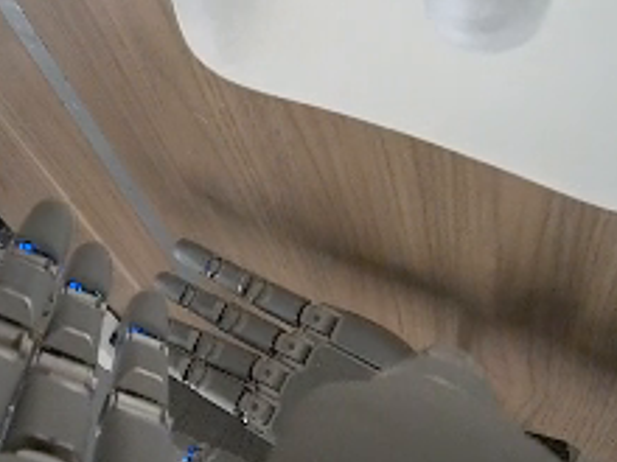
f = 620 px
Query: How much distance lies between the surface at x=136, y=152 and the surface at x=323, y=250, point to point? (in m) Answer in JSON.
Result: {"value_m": 0.139}
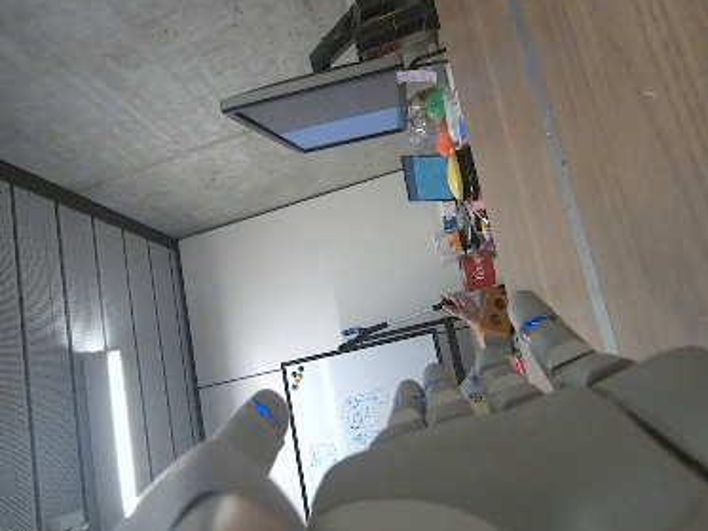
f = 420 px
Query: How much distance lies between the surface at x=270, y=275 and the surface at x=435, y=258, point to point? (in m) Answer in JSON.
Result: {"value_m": 0.957}
